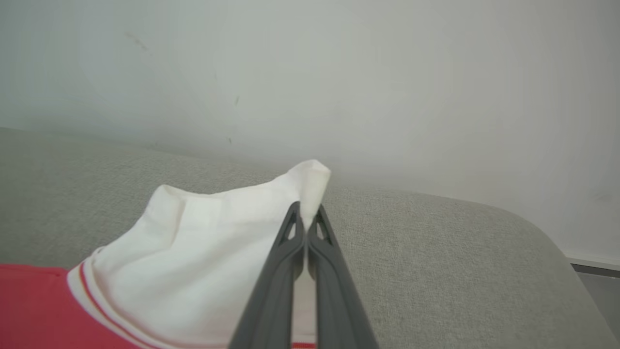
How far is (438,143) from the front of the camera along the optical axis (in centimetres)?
41.1

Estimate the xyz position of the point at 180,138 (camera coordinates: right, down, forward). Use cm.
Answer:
(-28.1, -7.9, 51.9)

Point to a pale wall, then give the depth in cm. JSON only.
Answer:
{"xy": [339, 73], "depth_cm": 36.0}

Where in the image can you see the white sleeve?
[203,233]

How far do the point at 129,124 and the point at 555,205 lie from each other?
913 mm

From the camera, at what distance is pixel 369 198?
0.288 m

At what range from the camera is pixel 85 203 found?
0.750 ft

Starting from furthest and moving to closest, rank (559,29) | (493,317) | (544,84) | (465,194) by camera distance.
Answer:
(465,194), (544,84), (559,29), (493,317)

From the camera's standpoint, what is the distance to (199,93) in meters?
0.429

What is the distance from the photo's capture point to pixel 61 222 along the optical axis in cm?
20.9

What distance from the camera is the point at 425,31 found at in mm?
302

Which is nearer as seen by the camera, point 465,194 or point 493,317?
point 493,317

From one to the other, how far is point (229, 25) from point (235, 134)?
19.8 centimetres

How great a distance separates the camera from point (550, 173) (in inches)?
16.04

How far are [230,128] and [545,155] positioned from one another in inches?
22.21

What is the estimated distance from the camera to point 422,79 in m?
0.343

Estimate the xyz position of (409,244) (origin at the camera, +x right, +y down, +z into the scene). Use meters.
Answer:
(0.104, 0.071, 0.244)

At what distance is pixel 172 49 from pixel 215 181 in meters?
0.263

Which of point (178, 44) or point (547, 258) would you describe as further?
point (178, 44)
